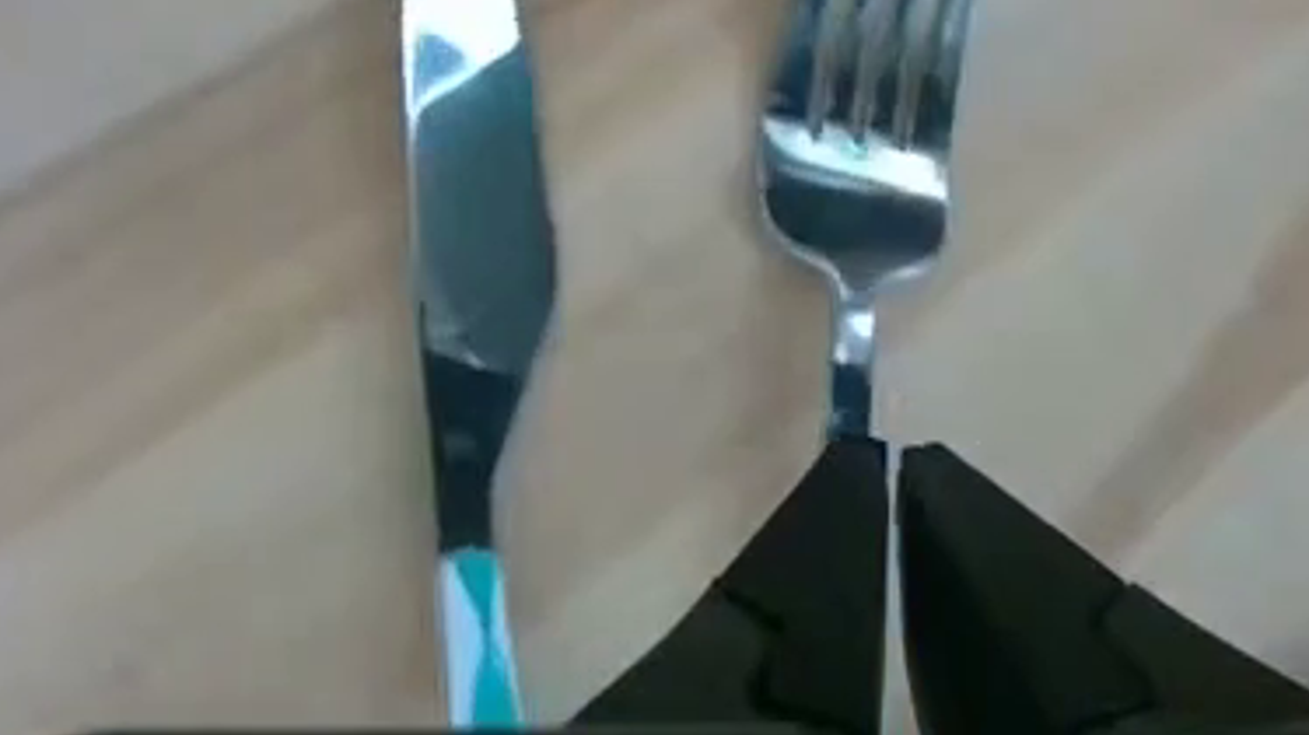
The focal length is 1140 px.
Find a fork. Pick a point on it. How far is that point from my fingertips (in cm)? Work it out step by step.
Where the fingertips would meet: pixel (918, 504), depth ≈ 10.9 cm
Fork: pixel (855, 127), depth ≈ 16.0 cm
Forward = object depth − fingertip depth = 16.0 − 10.9 = 5.1 cm
Right of the fingertips ≈ -0.4 cm
Down from the fingertips ≈ -4.4 cm
Total distance = √(forward² + right² + down²) = √(5.1² + (-0.4)² + (-4.4)²) = 6.7 cm
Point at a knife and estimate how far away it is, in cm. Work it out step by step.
Position in the image: (481, 229)
Opposite edges: (412, 209), (545, 200)
Apparent size = √((545 − 412)² + (209 − 200)²) = 133 px
Physical size ≈ 1.6 cm
Distance = focal length × physical size / apparent size = 1140 × 1.6 / 133 = 13.7 cm
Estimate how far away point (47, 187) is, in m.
0.132
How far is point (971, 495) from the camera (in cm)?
9.1
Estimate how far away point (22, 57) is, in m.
0.132
